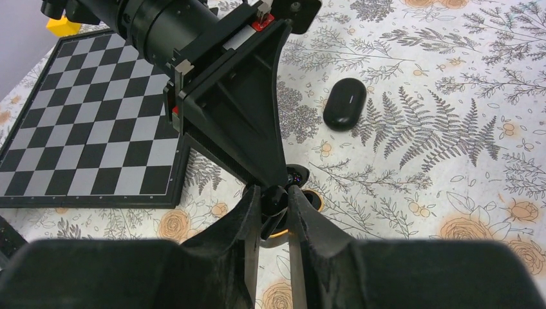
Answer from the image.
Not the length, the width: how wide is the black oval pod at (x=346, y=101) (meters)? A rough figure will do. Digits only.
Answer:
0.04
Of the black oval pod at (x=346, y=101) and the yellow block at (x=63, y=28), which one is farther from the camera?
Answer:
yellow block
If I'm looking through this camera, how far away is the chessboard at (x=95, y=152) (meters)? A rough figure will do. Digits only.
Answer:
0.36
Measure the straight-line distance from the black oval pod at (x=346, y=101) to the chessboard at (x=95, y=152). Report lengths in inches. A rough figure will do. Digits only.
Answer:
13
